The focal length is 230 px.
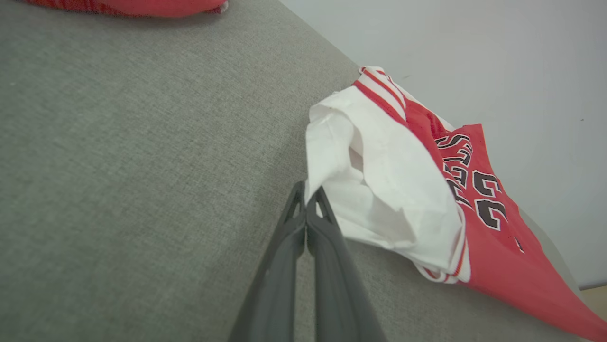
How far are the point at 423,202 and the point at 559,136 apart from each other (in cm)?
67.9

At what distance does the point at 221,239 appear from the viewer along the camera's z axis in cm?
10.4

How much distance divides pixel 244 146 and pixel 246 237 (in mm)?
50

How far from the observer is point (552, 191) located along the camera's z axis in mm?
610

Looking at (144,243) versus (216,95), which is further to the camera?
(216,95)

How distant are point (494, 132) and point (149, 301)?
0.711 m

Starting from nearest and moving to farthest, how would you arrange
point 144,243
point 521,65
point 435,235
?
point 144,243 < point 435,235 < point 521,65

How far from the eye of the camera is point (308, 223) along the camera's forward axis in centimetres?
7.8

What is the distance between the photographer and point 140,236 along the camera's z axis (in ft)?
0.298

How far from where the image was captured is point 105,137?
3.93 inches

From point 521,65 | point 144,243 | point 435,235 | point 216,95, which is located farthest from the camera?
point 521,65

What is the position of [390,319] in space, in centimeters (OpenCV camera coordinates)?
(4.9, 8.5, 12.6)

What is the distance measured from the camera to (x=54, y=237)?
78 mm

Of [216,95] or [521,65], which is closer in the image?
[216,95]

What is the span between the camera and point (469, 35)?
17.06 inches

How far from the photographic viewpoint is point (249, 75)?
165 mm

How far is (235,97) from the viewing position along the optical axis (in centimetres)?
14.7

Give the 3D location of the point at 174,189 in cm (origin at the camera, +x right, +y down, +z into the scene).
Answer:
(-5.7, 1.1, 10.4)

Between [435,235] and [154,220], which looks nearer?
[154,220]

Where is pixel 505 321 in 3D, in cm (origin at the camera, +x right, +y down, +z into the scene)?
(16.7, 12.8, 17.9)

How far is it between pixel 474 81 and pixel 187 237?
0.610m

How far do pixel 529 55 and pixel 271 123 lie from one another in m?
0.575
